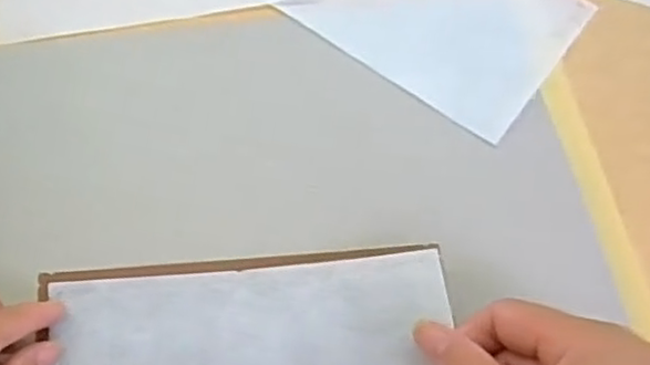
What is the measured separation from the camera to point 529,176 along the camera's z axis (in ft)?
1.241

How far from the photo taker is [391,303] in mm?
328

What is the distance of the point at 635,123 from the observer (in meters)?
0.398

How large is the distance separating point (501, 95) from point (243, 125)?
13.3cm

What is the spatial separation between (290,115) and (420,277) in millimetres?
109

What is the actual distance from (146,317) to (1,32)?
0.601 feet

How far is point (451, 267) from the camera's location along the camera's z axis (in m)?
0.355

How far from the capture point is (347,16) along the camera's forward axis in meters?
0.397

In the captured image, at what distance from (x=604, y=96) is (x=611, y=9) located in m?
0.056

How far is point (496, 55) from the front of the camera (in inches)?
15.79

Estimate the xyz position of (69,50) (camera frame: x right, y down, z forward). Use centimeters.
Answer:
(-14.2, -7.4, 36.8)

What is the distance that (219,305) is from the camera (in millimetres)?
323

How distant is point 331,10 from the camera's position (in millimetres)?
397

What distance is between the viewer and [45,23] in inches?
14.61

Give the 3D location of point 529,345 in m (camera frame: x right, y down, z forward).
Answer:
(0.075, 0.063, 0.296)

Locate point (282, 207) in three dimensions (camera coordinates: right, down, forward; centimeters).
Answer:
(-2.4, 1.3, 36.5)

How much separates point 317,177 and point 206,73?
0.274 ft

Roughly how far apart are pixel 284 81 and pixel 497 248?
135mm
